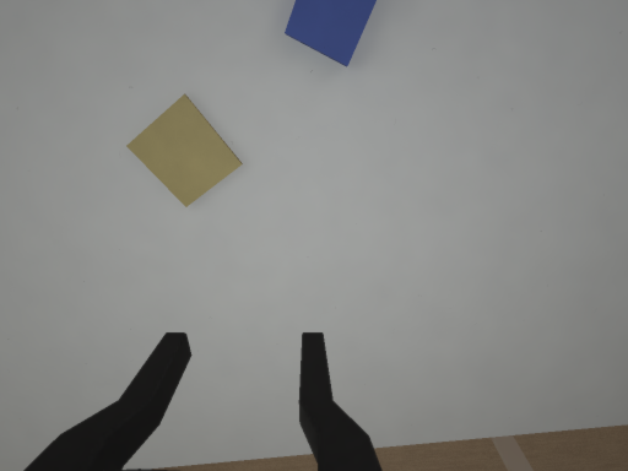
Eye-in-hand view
Along the camera's viewing axis, the tile near (184, 151) is 10.3 inches out.
Along the camera's viewing axis, point (134, 120) is 9.9 inches out.
Along the camera's viewing axis, point (314, 79) is 9.5 inches out.
Along the camera's viewing axis, point (6, 226) is 11.4 inches out.
Along the camera's viewing axis, point (379, 52) is 9.2 inches out.
Along the camera's viewing axis, point (202, 421) is 17.0 inches out.
The vector from point (11, 272) to the tile near (184, 151) has a length of 9.3 inches.
distance from point (314, 79) to point (379, 52) is roughly 2.1 inches
